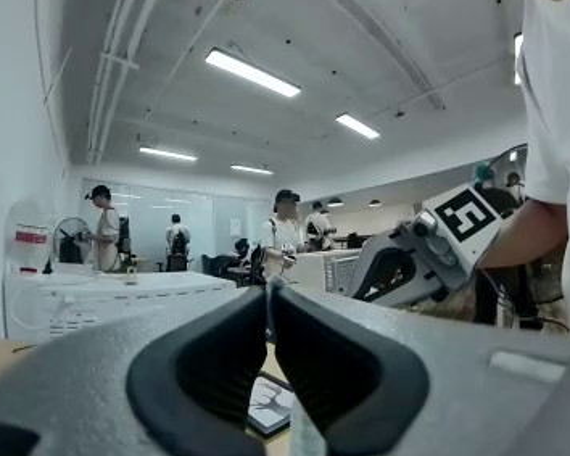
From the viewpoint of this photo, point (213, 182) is 5.83 meters away.
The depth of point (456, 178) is 4.67 meters.
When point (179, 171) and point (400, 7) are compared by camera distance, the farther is point (179, 171).
